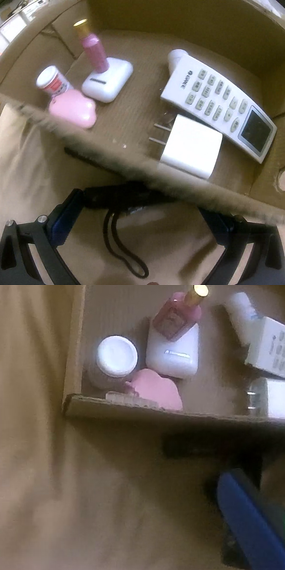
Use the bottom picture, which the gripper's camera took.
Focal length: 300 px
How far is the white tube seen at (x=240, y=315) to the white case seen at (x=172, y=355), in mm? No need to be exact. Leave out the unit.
81
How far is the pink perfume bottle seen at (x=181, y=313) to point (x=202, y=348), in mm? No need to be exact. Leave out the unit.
71
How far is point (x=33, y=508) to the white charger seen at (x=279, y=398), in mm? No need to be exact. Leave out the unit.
217
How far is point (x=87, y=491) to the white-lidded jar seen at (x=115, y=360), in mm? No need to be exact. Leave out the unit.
94
